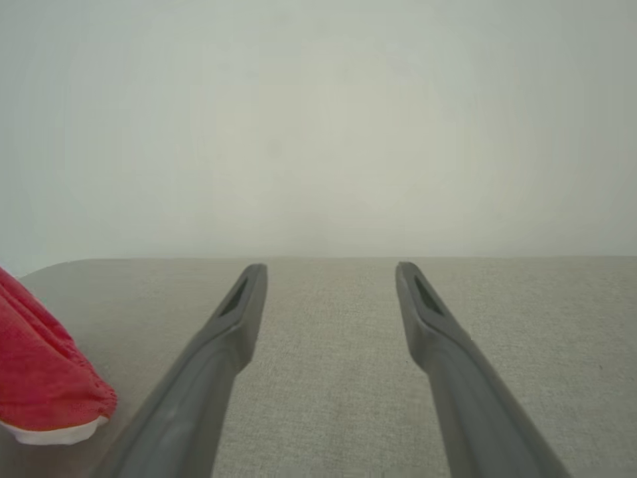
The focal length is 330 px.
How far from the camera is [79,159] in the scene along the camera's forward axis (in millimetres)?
655

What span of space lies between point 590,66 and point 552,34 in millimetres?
63

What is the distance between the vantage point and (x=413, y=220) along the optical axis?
528 millimetres

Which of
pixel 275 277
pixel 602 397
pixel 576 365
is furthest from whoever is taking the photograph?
pixel 275 277

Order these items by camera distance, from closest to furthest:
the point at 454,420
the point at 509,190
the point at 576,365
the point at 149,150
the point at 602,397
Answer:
the point at 454,420 < the point at 602,397 < the point at 576,365 < the point at 509,190 < the point at 149,150

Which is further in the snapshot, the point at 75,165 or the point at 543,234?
the point at 75,165

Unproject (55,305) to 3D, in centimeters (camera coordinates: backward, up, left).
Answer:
(-41.9, -8.2, 32.7)

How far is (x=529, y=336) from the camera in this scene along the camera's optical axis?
25.8 centimetres

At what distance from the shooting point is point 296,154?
531mm

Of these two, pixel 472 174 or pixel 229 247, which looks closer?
pixel 472 174

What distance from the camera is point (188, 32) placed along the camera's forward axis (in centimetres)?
49.0

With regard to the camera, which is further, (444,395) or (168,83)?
(168,83)

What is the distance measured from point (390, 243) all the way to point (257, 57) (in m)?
0.356

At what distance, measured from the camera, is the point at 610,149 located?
0.403 m

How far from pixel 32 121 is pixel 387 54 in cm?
67.9

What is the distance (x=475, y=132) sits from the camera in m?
0.443

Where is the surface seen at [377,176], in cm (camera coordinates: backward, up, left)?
(-51.1, 9.9, -9.4)

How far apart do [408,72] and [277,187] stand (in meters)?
0.272

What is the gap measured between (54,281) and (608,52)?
2.657ft

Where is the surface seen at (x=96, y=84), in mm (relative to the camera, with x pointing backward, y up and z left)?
(-572, 265, 380)

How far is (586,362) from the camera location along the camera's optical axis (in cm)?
22.7

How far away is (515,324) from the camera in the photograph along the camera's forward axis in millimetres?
271

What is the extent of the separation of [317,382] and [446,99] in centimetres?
39.5
